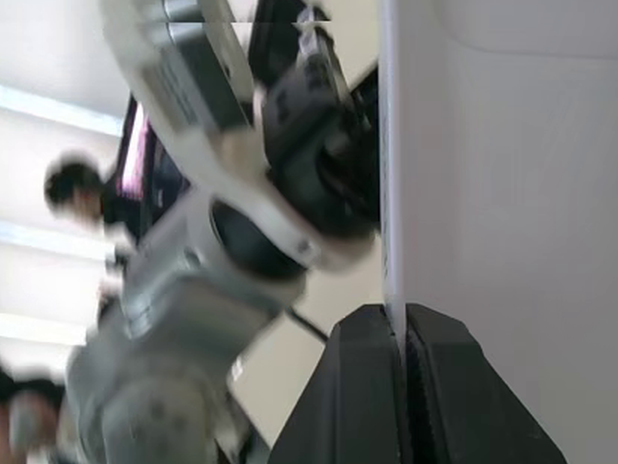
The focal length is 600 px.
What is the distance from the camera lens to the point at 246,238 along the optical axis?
8.45 inches

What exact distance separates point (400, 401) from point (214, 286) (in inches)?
6.47

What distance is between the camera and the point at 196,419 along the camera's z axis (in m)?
0.248

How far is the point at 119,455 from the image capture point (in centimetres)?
23.7

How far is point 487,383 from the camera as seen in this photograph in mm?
69

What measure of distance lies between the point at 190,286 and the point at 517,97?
0.475 feet

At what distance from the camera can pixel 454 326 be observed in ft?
0.264

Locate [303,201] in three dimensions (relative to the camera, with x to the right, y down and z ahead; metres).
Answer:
(-0.002, -0.010, 0.200)

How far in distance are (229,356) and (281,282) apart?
4.6 centimetres

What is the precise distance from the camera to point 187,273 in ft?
0.743

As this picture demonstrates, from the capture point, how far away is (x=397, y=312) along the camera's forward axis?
0.290 feet

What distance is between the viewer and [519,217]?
0.114 m

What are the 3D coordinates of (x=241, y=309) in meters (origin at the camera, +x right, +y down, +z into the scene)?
(-0.026, 0.031, 0.235)

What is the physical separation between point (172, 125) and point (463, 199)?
3.81 inches

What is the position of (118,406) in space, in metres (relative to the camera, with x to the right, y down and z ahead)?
(-0.075, 0.069, 0.235)

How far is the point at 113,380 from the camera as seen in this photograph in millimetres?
237
